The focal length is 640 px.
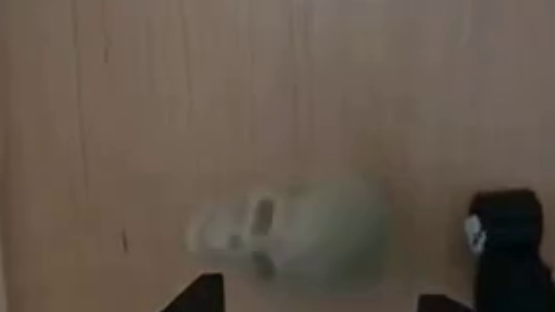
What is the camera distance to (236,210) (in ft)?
0.392

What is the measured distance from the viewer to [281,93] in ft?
0.391

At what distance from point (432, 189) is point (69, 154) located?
0.225 feet

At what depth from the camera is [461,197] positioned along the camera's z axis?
0.118 metres

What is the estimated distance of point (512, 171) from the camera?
118mm

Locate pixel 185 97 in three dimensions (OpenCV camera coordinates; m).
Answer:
(-0.017, -0.011, 0.120)

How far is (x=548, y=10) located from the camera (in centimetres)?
11.7

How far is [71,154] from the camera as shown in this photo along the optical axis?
0.121 m

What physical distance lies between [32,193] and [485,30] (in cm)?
9.0

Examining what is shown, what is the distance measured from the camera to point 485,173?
0.118m

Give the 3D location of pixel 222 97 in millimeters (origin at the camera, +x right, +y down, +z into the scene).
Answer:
(-10, -11, 120)

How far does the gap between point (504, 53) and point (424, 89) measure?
0.016 m

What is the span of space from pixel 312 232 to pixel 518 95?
1.80 inches

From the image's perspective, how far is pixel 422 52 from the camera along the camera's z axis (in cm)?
11.8
